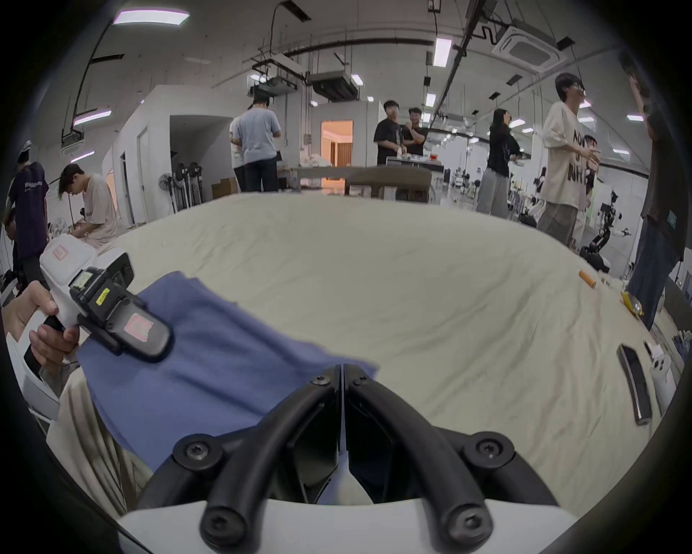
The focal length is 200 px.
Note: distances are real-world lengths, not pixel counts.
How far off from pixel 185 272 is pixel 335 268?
0.284m

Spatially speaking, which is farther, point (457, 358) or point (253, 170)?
point (253, 170)

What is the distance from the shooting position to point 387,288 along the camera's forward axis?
284mm

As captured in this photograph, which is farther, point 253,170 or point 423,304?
point 253,170

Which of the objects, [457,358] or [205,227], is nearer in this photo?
[457,358]

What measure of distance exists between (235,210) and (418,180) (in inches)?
40.62

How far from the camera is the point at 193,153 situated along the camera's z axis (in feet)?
15.016

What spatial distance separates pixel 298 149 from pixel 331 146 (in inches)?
48.89

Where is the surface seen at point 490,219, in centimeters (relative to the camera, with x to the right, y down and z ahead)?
(67.9, -27.5, 78.4)

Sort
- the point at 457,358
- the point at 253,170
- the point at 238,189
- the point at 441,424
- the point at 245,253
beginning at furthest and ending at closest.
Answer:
1. the point at 238,189
2. the point at 253,170
3. the point at 245,253
4. the point at 457,358
5. the point at 441,424

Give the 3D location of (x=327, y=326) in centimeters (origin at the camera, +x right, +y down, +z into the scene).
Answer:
(-2.1, 5.4, 22.3)

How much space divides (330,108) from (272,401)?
7.914m

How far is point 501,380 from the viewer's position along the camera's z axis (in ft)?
0.485

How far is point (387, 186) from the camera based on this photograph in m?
1.140

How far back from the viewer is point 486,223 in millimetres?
685

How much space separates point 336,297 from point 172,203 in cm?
462.9

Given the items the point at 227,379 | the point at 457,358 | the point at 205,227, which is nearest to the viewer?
the point at 227,379

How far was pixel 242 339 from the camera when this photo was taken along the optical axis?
178 mm

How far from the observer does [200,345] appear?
174 millimetres

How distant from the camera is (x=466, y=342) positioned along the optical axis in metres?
0.196

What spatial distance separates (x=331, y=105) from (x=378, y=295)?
306.95 inches

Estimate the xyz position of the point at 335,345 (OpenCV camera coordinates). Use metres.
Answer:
(-0.011, 0.069, 0.199)

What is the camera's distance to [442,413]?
0.435 ft
